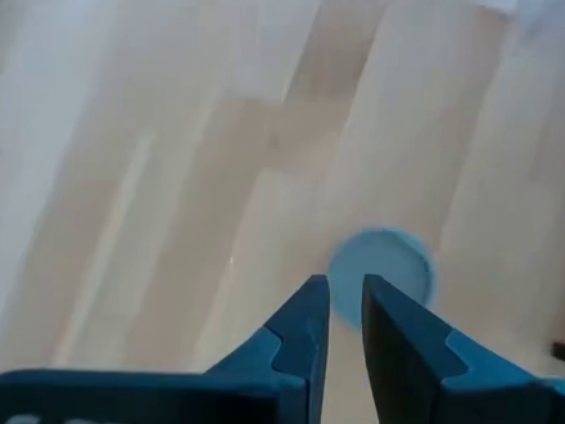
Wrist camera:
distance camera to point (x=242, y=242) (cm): 30
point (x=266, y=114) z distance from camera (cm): 31
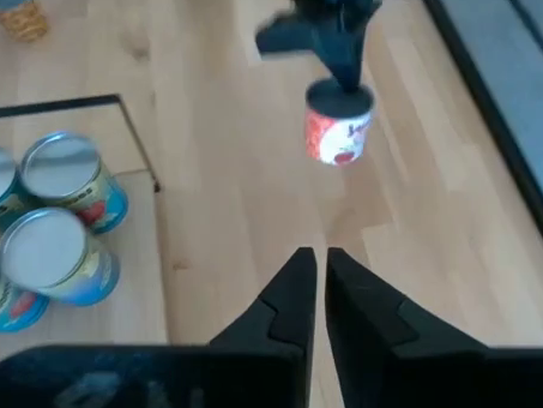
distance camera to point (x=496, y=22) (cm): 188
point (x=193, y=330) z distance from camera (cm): 44
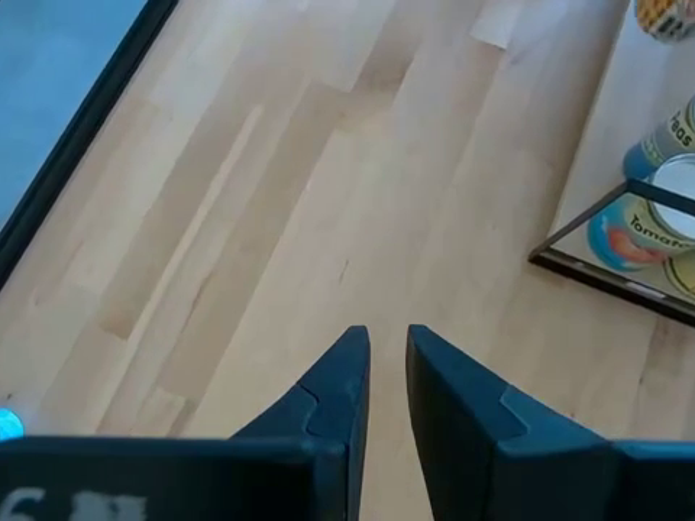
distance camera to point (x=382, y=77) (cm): 53
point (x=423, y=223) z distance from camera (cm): 49
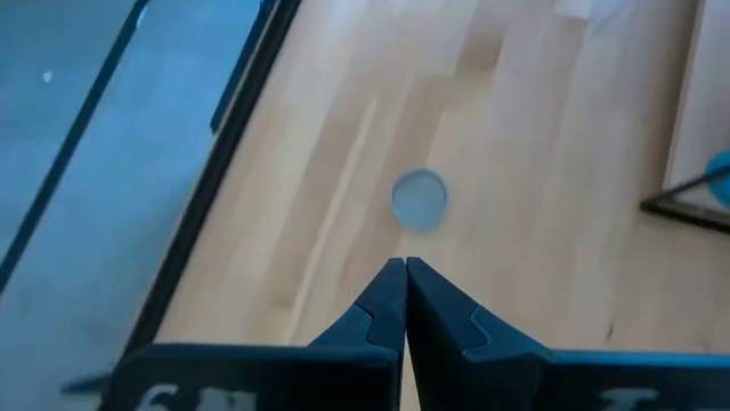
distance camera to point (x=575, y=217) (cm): 41
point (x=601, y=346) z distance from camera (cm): 38
